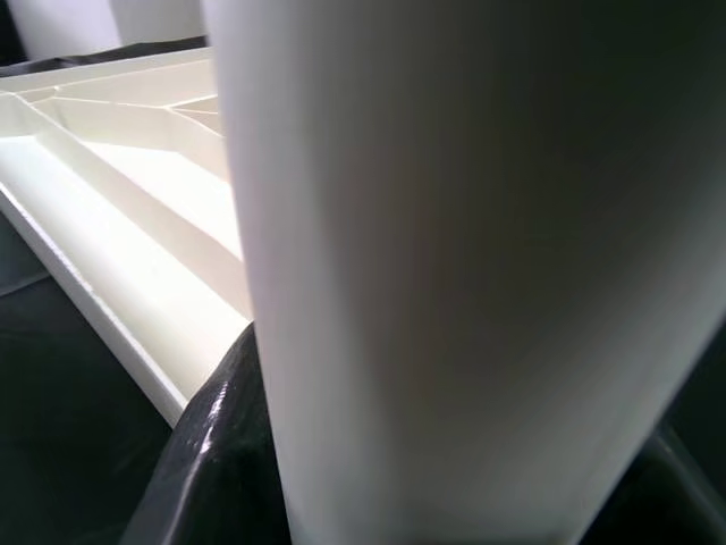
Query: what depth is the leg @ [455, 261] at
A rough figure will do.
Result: around 0.05 m
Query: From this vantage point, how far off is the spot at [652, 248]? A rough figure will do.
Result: around 0.05 m
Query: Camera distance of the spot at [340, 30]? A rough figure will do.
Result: around 0.04 m
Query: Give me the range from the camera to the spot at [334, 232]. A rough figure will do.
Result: around 0.05 m
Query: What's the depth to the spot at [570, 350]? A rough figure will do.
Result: around 0.05 m
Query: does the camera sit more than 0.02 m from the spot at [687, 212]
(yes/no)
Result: yes
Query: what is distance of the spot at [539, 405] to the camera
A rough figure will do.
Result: around 0.06 m
